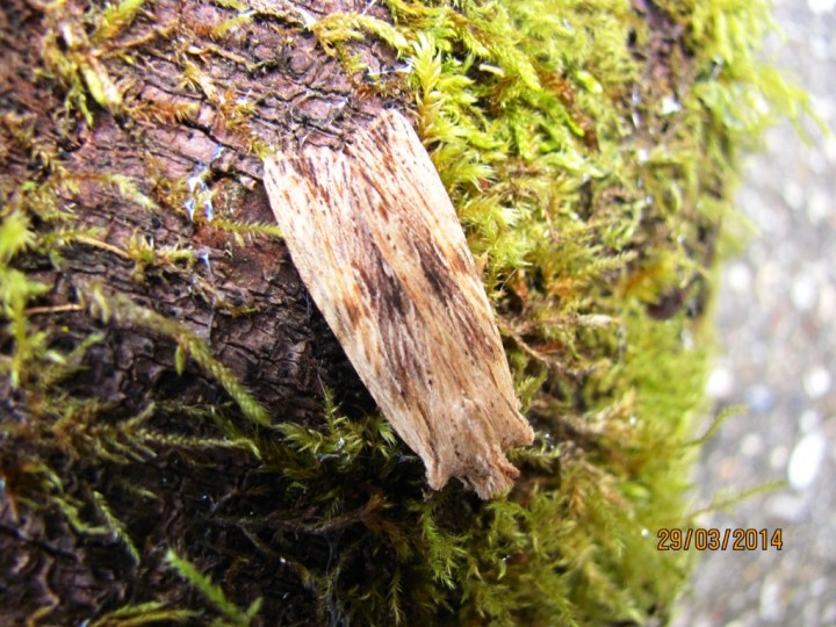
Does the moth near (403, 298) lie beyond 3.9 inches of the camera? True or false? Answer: false
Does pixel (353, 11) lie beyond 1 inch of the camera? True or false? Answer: true
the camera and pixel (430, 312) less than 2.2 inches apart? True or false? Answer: true
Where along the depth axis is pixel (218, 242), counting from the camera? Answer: 1.7 inches
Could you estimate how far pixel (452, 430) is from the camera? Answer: 1.7 inches
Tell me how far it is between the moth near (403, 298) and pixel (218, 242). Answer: 0.4 inches
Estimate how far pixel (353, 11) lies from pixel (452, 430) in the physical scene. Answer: 0.9 inches
